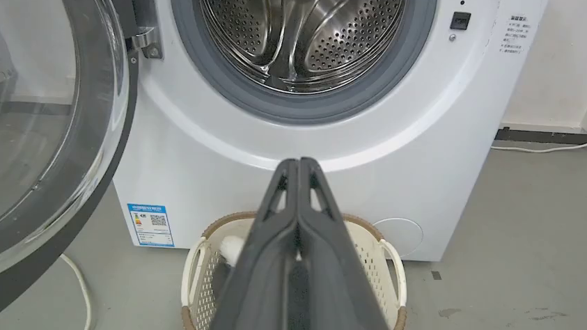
Tell me if pixel x=159, y=207 is farther away than pixel x=33, y=237.
[1] No
[2] Yes
=> 2
Given 80 cm, is pixel x=493, y=57 nearer the camera than that?
[1] Yes
[2] No
=> 1
What's the depth of pixel x=448, y=27 in this frame?
[1] 121.0 cm
[2] 42.3 cm
[3] 71.6 cm
=> 2
Camera distance of pixel x=271, y=135?
[1] 83.8 cm
[2] 209.7 cm
[3] 53.0 cm
[4] 132.6 cm
=> 3
Pixel x=30, y=174 is how far from the camera?
[1] 34.0 cm
[2] 61.5 cm
=> 1
